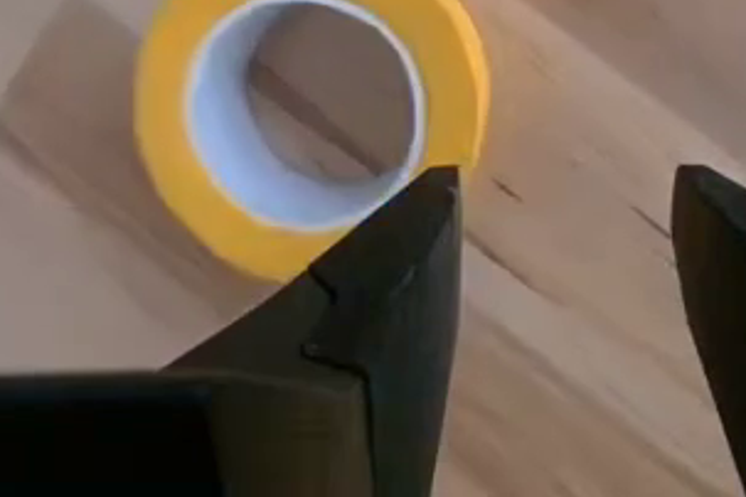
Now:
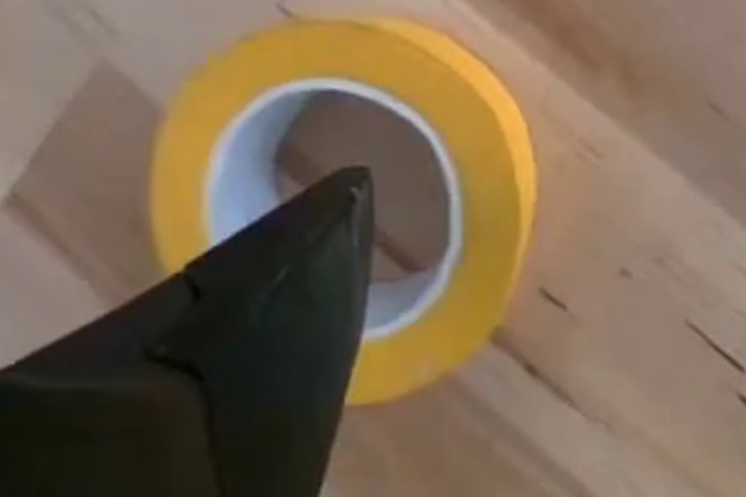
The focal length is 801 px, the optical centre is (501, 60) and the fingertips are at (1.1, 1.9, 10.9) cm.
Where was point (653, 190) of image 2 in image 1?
[596, 89]
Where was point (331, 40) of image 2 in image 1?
out of view
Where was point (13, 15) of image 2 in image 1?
out of view
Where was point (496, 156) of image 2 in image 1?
[455, 62]
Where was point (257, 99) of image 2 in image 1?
[228, 15]
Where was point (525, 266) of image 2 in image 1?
[480, 163]
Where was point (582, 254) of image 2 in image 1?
[532, 148]
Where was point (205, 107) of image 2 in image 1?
[178, 29]
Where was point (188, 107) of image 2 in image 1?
[162, 29]
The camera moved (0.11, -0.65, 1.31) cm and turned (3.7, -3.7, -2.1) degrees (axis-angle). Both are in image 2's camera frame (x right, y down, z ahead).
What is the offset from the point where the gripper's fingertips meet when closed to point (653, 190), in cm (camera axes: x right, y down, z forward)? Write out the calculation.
Same point in image 1: (596, 89)
Lens distortion: small
Without the rotation = (596, 89) rotated by (-3.7, 3.7, 2.1) degrees = (647, 146)
Shift in y = 146 - 190 = -44 px
Pixels from centre = 146 - 60 = 86 px
Depth = (focal length × move down - pixels from centre × move ahead) / shift = (801 × (-0.65) - 86 × 1.31) / (-44) = (-520.65 - 112.66) / (-44) = -633.31 / (-44) = 14.4 cm
Right of the camera = (x - centre x) × depth / focal length = (653 - 501) × 14.4 / 801 = 2.7 cm
Down from the camera = (y - centre y) × depth / focal length = (190 - 60) × 14.4 / 801 = 2.3 cm
From the fingertips = (right, down, depth) - fingertips = (2.7, 2.3, 14.4) - (1.1, 1.9, 10.9) = (1.6, 0.4, 3.5) cm
Between the fingers? no
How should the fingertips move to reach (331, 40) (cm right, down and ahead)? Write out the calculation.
Same point in image 1: out of view, so can't triangulate
Depth ≈ 12.3 cm
Right of the camera = (x - centre x) × depth / focal length = (331 - 501) × 12.3 / 801 = -2.6 cm
Down from the camera = (y - centre y) × depth / focal length = (40 - 60) × 12.3 / 801 = -0.3 cm
From the fingertips = (right, down, depth) - fingertips = (-2.6, -0.3, 12.3) - (1.1, 1.9, 10.9) = (-3.7, -2.2, 1.4) cm
Between the fingers? no
